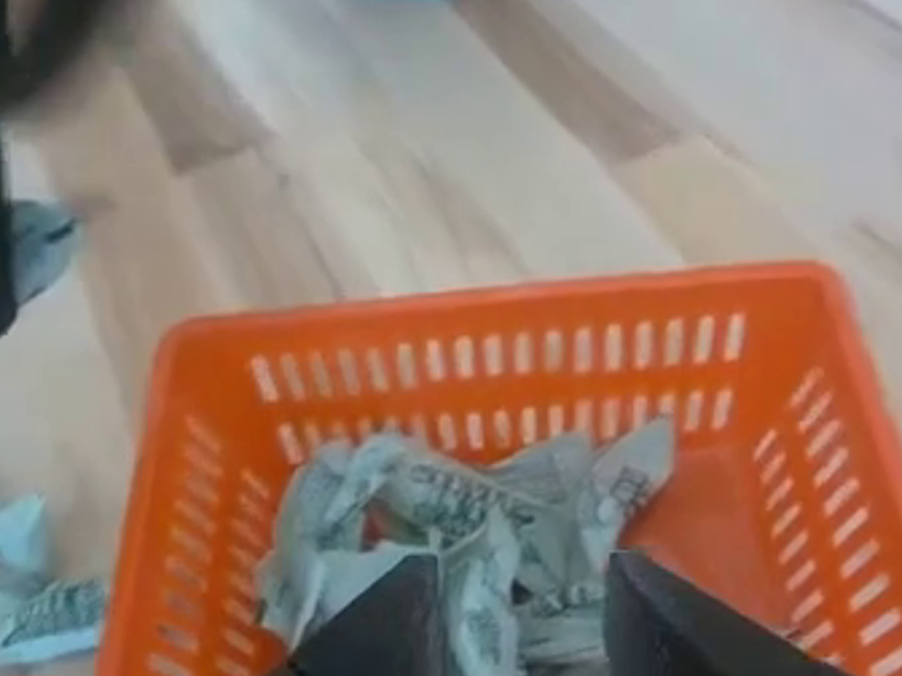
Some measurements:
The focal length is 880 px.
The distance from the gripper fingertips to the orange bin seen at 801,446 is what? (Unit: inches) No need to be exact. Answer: 5 in
